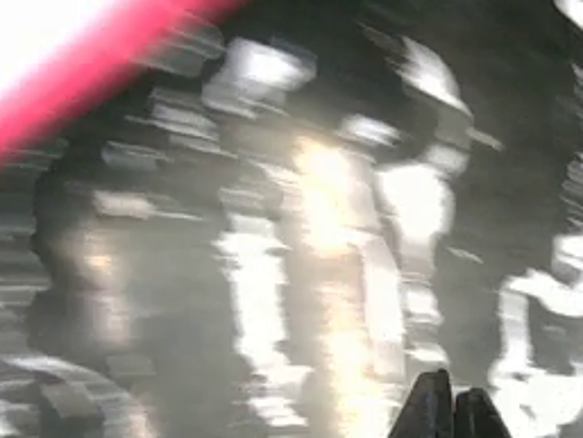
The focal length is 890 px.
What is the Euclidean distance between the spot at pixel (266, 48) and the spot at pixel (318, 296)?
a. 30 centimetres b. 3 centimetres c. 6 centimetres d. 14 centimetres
c. 6 centimetres
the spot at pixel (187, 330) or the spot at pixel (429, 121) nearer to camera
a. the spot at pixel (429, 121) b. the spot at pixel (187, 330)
a. the spot at pixel (429, 121)
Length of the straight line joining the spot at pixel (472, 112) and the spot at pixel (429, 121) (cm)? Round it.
1 centimetre
